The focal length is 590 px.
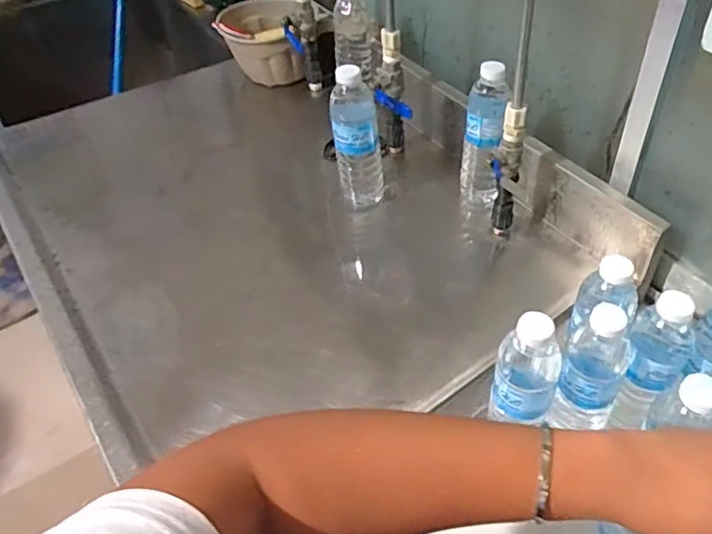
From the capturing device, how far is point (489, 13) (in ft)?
2.83

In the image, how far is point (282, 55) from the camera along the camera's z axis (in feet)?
3.61

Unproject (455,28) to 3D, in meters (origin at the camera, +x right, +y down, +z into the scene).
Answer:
(0.168, -0.395, 0.942)

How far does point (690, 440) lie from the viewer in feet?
1.08

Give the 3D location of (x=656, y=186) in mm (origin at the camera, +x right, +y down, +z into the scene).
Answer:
(372, -99, 674)

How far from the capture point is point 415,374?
25.60 inches

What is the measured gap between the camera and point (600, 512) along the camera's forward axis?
317 mm

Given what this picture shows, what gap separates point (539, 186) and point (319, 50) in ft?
1.72

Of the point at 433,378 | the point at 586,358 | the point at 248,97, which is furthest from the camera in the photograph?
the point at 248,97

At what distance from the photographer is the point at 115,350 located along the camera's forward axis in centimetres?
72.6

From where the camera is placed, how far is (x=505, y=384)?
535 millimetres

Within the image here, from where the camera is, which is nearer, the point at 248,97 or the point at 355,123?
the point at 355,123

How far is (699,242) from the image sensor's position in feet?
2.15

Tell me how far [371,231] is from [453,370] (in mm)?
294

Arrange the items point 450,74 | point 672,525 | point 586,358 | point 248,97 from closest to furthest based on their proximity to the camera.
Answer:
point 672,525
point 586,358
point 450,74
point 248,97

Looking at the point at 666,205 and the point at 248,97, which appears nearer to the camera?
the point at 666,205

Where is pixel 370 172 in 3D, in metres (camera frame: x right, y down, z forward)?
(0.024, -0.132, 0.820)

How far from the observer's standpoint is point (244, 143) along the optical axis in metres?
1.71

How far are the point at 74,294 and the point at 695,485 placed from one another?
29.06 inches

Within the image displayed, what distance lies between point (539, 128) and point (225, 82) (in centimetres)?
88.5

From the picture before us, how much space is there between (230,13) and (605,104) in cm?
75.4

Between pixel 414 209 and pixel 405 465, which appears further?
pixel 414 209

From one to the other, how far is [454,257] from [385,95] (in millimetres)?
269
